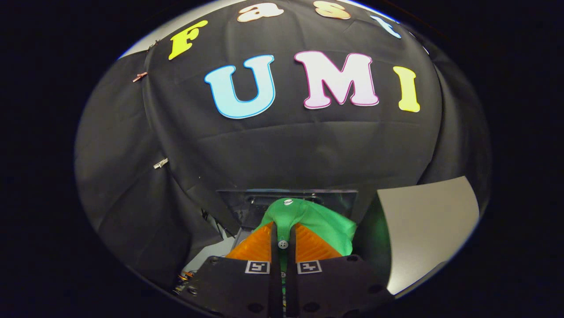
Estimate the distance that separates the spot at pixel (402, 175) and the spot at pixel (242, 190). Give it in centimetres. roughly 93 centimetres
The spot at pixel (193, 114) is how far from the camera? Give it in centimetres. It's about 55 centimetres away.
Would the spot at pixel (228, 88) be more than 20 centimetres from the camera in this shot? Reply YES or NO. YES.
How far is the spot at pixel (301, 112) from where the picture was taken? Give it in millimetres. The depth is 558 millimetres.
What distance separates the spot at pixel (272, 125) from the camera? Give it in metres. Its depth is about 0.59 metres.
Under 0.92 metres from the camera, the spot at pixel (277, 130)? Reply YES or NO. YES.
